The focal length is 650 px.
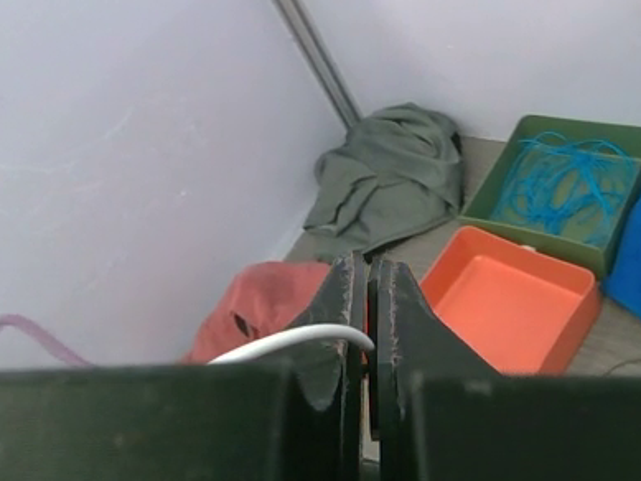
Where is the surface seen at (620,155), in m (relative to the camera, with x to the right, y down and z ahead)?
(0.385, -0.108, 0.788)

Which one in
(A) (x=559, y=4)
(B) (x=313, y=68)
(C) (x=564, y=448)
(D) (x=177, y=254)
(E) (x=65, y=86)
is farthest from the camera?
(B) (x=313, y=68)

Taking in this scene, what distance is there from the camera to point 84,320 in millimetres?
850

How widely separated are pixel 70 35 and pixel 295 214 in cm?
44.3

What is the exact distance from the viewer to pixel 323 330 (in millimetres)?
95

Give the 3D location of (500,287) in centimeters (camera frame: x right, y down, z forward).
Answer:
(21.7, 5.6, 76.6)

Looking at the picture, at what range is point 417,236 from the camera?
2.890 ft

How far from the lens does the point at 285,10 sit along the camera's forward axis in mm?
935

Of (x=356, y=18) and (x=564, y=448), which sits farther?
(x=356, y=18)

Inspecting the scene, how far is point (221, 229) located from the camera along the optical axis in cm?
96.4

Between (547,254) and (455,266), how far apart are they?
4.58 inches

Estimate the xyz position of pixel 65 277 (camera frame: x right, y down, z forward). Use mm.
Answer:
(-306, 43, 817)

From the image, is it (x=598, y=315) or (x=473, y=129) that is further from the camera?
(x=473, y=129)

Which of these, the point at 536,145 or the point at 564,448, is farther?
the point at 536,145

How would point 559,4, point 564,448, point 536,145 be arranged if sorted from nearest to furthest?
point 564,448
point 559,4
point 536,145

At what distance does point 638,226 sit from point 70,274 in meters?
0.667

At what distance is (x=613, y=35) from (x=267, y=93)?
49.9cm

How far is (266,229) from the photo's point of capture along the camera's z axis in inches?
40.40

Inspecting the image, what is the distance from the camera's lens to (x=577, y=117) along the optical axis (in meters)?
0.799

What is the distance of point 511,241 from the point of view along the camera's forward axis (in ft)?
2.462

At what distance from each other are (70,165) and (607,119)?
0.656 metres

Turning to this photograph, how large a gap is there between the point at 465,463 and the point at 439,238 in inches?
33.26

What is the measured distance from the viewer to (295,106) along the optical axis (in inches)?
39.59
